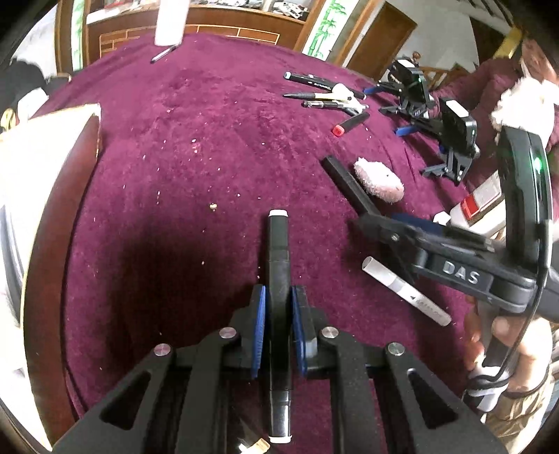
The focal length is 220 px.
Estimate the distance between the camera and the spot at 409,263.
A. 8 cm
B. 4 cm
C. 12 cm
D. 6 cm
C
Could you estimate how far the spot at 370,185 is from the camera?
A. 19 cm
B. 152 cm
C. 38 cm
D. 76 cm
A
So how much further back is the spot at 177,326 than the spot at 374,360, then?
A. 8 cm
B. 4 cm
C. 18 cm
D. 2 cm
B
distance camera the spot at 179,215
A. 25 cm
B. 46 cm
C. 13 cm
C
